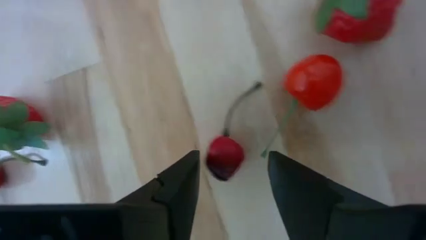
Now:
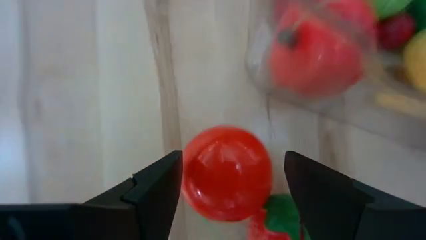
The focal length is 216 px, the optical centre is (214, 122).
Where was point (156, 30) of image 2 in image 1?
out of view
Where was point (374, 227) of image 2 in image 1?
on the gripper
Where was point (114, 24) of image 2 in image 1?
out of view
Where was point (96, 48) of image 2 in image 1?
out of view
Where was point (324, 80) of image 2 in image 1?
out of view
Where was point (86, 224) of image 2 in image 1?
on the gripper
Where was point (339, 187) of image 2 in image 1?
on the gripper
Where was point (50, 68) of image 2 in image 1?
out of view
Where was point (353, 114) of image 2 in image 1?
out of view
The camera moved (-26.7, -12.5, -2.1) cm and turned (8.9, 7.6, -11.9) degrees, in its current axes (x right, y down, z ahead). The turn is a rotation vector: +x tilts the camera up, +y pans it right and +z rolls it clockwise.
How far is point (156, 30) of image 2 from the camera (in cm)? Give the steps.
Match in image 1: out of view, so can't triangulate
Depth by eye ~ 16.1 cm
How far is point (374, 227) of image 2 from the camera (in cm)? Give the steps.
Match in image 1: it moves with the camera, so can't triangulate
Depth by eye ~ 5.4 cm
